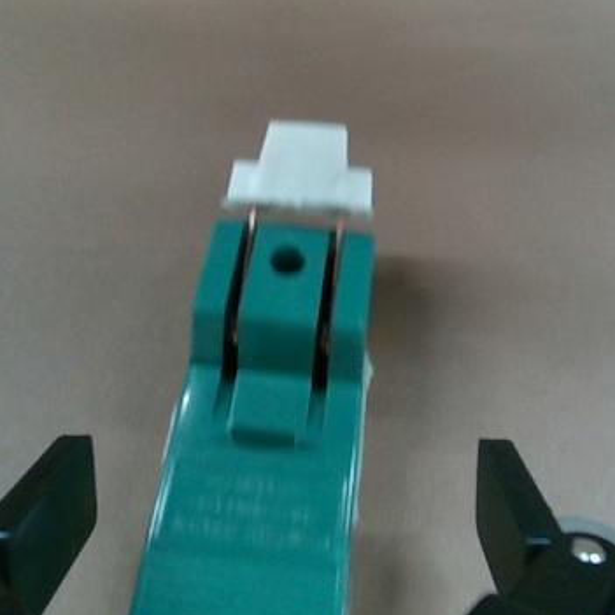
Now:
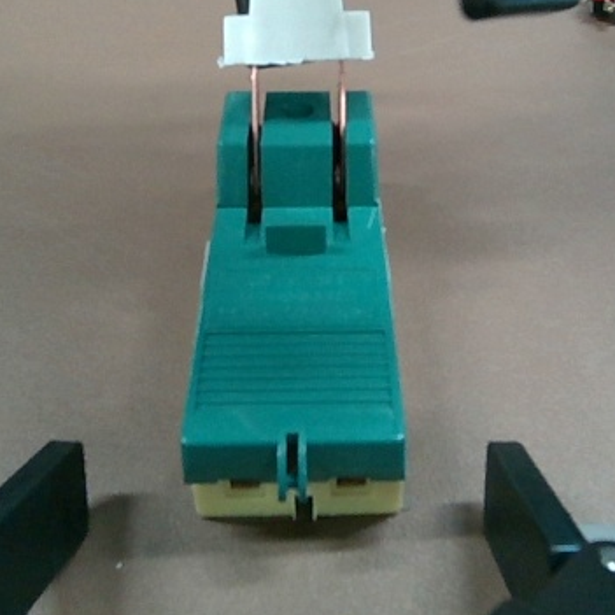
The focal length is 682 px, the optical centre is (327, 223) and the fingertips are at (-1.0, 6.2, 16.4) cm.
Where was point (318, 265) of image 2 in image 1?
[281, 466]
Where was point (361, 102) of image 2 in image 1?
[360, 248]
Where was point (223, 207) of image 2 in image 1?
[195, 364]
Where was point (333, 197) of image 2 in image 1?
[315, 361]
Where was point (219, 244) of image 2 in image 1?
[185, 416]
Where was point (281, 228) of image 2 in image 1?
[246, 429]
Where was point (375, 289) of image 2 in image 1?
[337, 505]
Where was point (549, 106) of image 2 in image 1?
[591, 182]
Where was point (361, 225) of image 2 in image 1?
[338, 411]
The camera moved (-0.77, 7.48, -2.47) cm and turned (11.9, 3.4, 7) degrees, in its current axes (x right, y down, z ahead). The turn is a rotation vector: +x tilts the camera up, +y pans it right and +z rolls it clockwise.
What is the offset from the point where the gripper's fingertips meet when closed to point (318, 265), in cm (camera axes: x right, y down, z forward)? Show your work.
In image 1: (281, 466)
Lens distortion: small
Corrected for the turn = (281, 466) rotated by (-11.9, -3.4, -7) degrees = (276, 650)
Parallax in y = 650 - 265 = 385 px
Pixels from centre = 650 - 223 = 427 px
Depth = (focal length · move down - pixels from centre · move ahead) / parallax = (682 · 7.48 - 427 · (-2.47)) / 385 = (5101.36 - (-1054.69)) / 385 = 6156.05 / 385 = 16.0 cm
Right of the camera = (x - centre x) · depth / focal length = (318 - 327) · 16.0 / 682 = -0.2 cm
Down from the camera = (y - centre y) · depth / focal length = (265 - 223) · 16.0 / 682 = 1.0 cm
Offset = (right, down, depth) - fingertips = (-0.2, 1.0, 16.0) - (-1.0, 6.2, 16.4) = (0.8, -5.2, -0.4) cm
Between the fingers? no
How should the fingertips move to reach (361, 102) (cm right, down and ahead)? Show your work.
In image 1: (360, 248)
Lens distortion: small
Corrected for the turn = (360, 248) rotated by (-11.9, -3.4, -7) degrees = (332, 391)
Parallax in y = 391 - 102 = 289 px
Pixels from centre = 391 - 223 = 168 px
Depth = (focal length · move down - pixels from centre · move ahead) / parallax = (682 · 7.48 - 168 · (-2.47)) / 289 = (5101.36 - (-414.96)) / 289 = 5516.32 / 289 = 19.1 cm
Right of the camera = (x - centre x) · depth / focal length = (361 - 327) · 19.1 / 682 = 1.0 cm
Down from the camera = (y - centre y) · depth / focal length = (102 - 223) · 19.1 / 682 = -3.4 cm
Offset = (right, down, depth) - fingertips = (1.0, -3.4, 19.1) - (-1.0, 6.2, 16.4) = (2.0, -9.6, 2.7) cm
Between the fingers? no
